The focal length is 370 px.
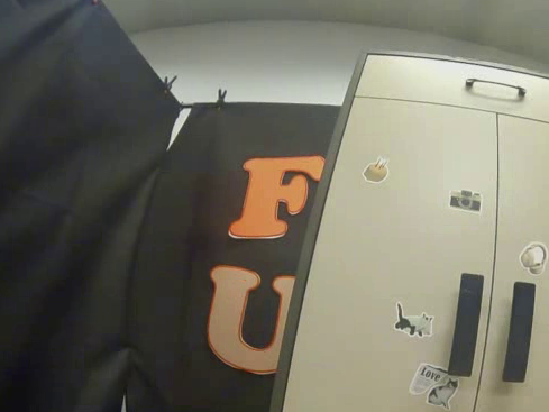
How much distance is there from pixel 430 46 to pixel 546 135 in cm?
142.3

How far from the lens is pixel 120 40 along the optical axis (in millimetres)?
935

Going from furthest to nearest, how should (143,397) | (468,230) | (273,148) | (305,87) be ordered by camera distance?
(305,87) → (273,148) → (143,397) → (468,230)

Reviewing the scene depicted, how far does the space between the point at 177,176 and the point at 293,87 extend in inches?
30.53

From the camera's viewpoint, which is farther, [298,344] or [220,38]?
[220,38]

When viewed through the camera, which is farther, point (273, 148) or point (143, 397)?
point (273, 148)

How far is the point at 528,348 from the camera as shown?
0.299 meters

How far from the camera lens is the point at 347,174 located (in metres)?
0.527

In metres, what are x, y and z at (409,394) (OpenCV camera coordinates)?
(0.153, 0.259, 0.355)

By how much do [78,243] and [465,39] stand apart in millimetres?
2052

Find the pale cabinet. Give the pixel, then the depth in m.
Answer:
(427, 298), 0.404 m

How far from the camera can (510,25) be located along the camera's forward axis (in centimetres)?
138.1

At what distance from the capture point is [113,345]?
33.18 inches

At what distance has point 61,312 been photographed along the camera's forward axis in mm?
707

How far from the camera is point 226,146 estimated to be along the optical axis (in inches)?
47.24

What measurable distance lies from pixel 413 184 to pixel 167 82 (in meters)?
1.088

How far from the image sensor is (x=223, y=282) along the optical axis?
0.997 m

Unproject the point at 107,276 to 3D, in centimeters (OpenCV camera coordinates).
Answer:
(-46.1, 19.0, 88.0)
